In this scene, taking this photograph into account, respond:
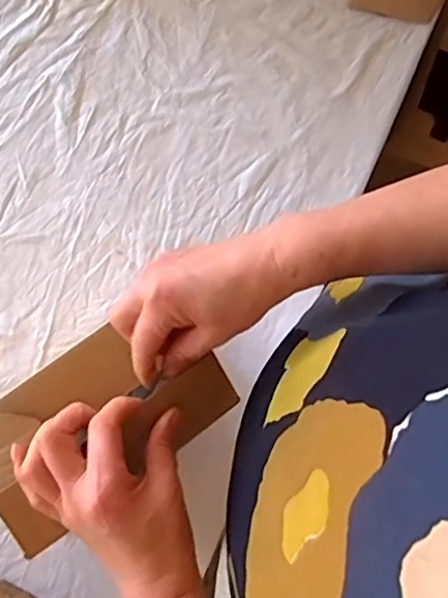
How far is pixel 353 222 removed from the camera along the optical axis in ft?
1.231

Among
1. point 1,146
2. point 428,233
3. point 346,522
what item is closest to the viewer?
point 346,522

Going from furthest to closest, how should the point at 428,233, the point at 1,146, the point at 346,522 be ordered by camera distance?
the point at 1,146 → the point at 428,233 → the point at 346,522

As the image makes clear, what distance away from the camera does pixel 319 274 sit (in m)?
0.379

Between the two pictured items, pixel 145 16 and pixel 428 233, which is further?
pixel 145 16

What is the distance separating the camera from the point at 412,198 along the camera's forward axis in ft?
1.224

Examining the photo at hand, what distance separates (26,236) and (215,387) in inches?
12.88

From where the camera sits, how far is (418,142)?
80.3 cm

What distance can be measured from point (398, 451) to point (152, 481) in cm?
18.3

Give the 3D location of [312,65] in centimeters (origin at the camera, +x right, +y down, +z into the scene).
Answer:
(10.7, -28.5, 70.3)

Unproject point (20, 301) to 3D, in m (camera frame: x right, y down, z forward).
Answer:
(-0.226, 0.000, 0.641)

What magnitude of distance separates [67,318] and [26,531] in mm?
263

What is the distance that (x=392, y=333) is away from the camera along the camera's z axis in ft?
1.133

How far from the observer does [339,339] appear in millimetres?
376

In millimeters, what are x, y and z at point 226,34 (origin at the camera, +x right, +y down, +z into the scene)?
(3, -343, 732)

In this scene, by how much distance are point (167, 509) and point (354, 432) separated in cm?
14.8

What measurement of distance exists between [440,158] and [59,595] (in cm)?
68.3

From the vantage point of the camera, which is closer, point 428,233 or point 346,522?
point 346,522

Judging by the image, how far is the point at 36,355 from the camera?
0.626 m

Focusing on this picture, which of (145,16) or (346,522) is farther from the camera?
(145,16)

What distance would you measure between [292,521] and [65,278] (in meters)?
0.406

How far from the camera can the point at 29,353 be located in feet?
2.068

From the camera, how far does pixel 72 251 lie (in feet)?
2.161
